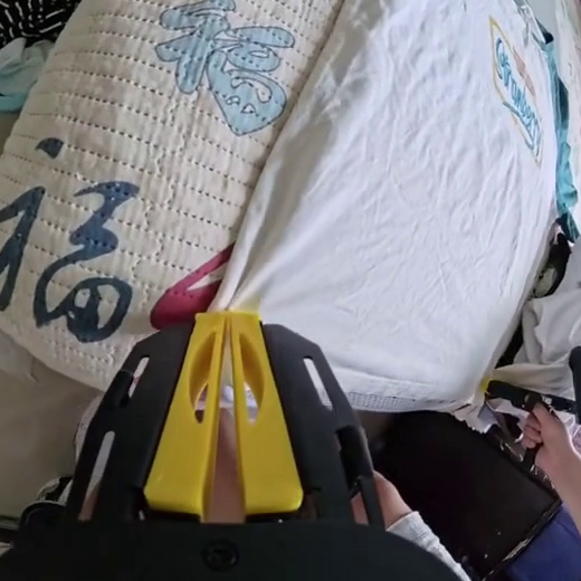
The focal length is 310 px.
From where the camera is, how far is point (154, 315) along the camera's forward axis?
6.29 inches

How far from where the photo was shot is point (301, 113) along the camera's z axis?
0.176 m

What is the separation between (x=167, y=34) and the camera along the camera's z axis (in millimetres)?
129

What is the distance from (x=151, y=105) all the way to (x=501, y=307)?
502mm

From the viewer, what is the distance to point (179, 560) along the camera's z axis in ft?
0.128

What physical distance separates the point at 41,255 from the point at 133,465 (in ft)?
0.430

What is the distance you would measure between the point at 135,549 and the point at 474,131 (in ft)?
1.222

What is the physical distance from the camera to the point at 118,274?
0.145 m

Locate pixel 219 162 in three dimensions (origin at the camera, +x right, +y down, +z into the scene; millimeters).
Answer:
(-37, -71, 162)

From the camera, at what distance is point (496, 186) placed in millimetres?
315

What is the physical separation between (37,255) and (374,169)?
0.216 metres

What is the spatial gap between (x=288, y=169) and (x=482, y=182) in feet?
0.781

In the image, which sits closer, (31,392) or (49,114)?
(49,114)

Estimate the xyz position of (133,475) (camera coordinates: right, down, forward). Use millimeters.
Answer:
(-34, 42, 56)

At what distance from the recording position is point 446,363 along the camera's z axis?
0.365 meters

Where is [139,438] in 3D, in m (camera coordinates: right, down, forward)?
(-0.036, 0.036, 0.065)

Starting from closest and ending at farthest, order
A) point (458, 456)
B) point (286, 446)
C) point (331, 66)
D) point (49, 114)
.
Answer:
point (286, 446) → point (49, 114) → point (331, 66) → point (458, 456)

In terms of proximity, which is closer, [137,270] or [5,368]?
[137,270]

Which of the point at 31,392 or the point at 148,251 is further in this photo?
the point at 31,392

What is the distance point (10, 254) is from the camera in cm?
12.4

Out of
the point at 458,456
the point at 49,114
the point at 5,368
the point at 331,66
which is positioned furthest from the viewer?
the point at 458,456

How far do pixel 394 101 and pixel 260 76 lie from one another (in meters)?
0.103

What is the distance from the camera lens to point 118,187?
135 millimetres
